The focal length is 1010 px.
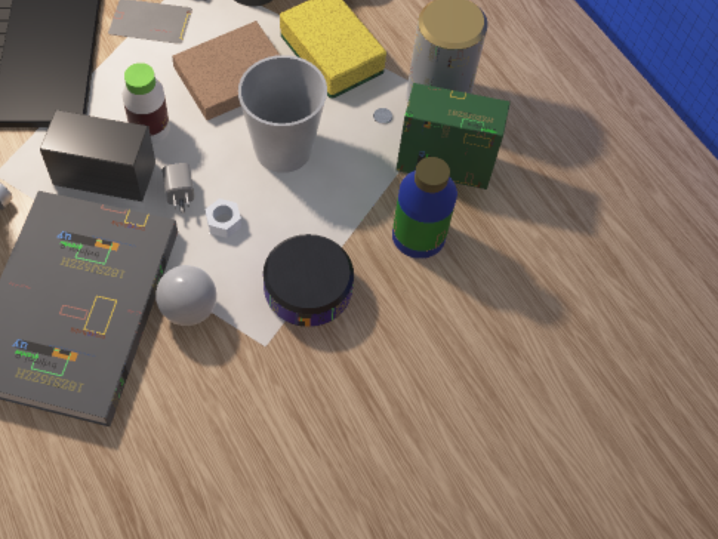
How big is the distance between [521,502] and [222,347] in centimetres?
29.9

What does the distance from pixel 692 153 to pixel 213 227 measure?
49.2 cm

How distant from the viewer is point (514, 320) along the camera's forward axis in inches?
38.34

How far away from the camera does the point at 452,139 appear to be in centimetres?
98.3

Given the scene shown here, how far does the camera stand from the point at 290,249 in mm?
956

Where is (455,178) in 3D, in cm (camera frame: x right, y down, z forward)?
(9.5, -9.1, 103.6)

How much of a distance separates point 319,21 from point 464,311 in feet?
1.170

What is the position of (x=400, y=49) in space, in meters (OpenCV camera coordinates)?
(0.045, -0.241, 1.125)

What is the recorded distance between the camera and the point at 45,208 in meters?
0.976

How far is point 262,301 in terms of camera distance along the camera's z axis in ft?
3.174

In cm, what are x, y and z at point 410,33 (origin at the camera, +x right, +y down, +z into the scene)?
(5.6, -26.1, 113.7)

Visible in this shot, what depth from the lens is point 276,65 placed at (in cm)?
99.5

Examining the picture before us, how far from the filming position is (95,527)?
854 millimetres

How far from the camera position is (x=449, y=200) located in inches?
36.71

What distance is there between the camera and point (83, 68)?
1.076 meters
